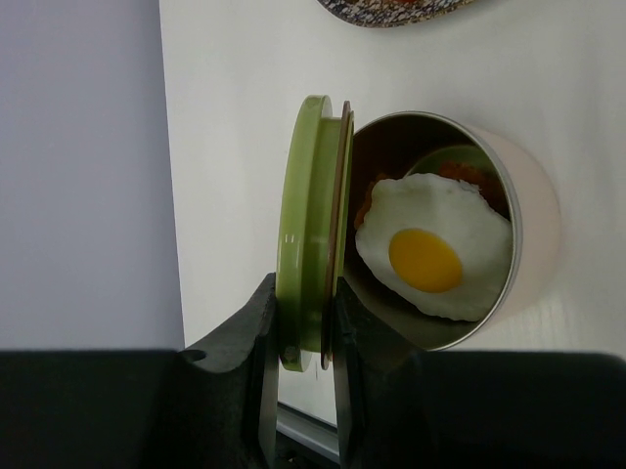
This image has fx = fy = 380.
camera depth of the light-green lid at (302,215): 110 millimetres
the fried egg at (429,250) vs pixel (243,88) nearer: the fried egg at (429,250)
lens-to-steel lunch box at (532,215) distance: 154 millimetres
